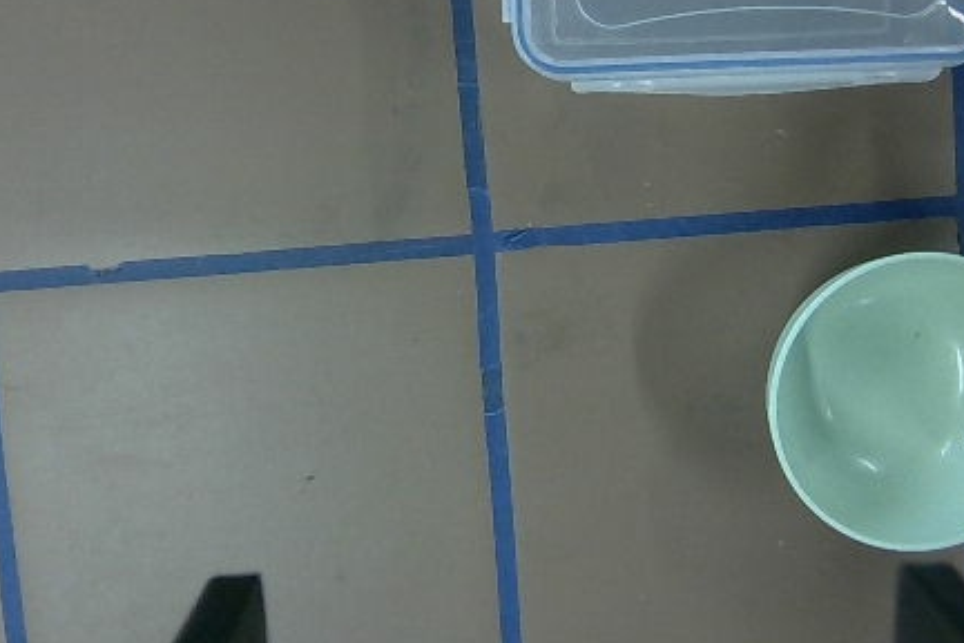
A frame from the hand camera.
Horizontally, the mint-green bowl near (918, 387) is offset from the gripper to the right.
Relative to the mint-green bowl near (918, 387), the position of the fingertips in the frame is lower.
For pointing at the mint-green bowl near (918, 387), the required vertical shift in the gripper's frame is down.
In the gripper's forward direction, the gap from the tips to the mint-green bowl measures 0.340 metres.
